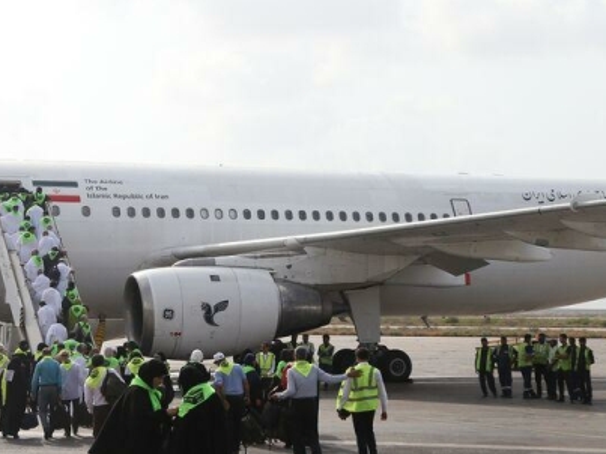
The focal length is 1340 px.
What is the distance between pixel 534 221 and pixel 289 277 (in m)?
5.03

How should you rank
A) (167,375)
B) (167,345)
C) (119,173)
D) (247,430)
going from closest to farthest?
(167,375) → (247,430) → (167,345) → (119,173)

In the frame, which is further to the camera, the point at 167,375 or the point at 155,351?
the point at 155,351

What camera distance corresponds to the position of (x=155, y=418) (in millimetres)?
9290

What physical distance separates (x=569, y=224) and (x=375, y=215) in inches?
258

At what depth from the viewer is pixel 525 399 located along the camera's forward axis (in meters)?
26.4

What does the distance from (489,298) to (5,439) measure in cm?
1578

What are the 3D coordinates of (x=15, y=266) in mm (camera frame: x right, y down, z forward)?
(-5291, 730, 24345)

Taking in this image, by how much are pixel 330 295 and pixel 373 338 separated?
1.68 m

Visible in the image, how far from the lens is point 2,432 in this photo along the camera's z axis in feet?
55.5

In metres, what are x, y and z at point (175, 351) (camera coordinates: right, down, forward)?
(-2.23, 2.16, 23.15)

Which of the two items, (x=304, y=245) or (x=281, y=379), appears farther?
(x=304, y=245)

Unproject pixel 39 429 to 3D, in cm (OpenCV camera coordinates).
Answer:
(-366, 282, 1834)

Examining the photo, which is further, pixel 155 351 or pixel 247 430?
pixel 155 351

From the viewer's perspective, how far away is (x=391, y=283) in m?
27.3

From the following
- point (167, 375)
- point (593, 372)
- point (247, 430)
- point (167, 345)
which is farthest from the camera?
point (593, 372)

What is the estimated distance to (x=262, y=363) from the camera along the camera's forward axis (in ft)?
65.9

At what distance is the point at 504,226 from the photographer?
23803 millimetres

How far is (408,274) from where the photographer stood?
2728 cm

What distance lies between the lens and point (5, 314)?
27.1 m

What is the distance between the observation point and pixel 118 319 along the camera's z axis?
1199 inches

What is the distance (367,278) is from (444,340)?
4183 cm

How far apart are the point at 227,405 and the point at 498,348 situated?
1322 centimetres
